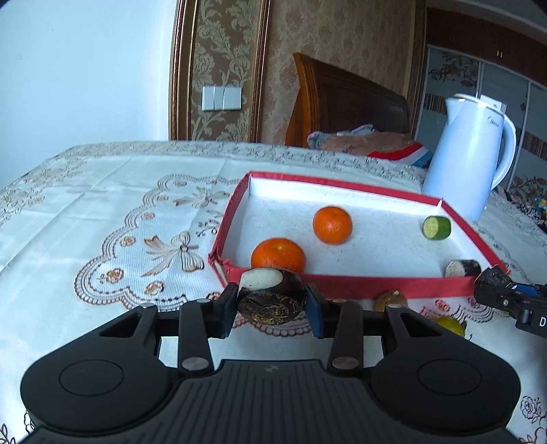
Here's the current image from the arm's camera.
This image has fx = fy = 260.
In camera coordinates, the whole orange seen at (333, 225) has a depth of 25.7cm.
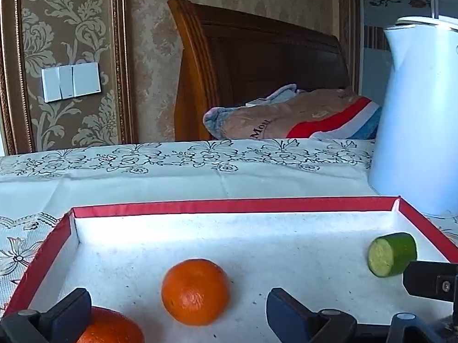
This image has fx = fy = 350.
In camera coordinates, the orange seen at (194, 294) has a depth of 19.8cm.
